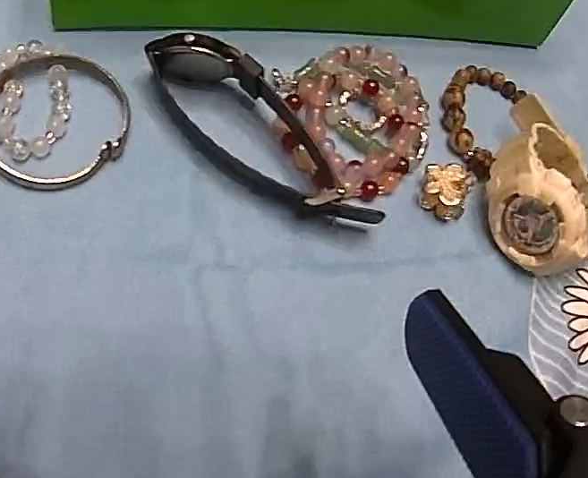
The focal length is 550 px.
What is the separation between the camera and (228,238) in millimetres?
199

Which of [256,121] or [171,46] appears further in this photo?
[256,121]

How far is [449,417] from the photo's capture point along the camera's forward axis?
102 mm

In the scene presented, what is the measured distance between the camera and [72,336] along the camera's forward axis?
0.556 feet

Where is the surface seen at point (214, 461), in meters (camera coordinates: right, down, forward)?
(-0.022, 0.073, 0.167)

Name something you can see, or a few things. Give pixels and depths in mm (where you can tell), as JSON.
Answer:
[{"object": "small flower brooch", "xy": [447, 188], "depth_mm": 220}, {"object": "clear bead bracelet", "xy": [35, 107]}, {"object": "white watch", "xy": [545, 197], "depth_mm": 199}, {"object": "brown bead bracelet", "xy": [473, 107]}, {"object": "black watch", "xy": [250, 125], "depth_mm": 221}]

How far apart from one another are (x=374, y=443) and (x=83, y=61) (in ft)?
0.61

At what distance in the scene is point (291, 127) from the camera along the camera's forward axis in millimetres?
215

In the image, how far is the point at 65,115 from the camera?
20.0 cm

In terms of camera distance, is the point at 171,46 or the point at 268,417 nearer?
the point at 268,417

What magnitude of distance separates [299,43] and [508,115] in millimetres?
115

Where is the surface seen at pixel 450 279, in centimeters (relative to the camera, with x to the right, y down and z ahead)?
(6.4, 1.8, 21.7)

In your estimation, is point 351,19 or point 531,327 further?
point 351,19

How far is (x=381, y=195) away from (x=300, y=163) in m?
0.04

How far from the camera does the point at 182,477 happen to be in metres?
0.16

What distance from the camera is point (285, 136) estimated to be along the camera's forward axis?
0.723 ft

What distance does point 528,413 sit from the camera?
8.2 centimetres
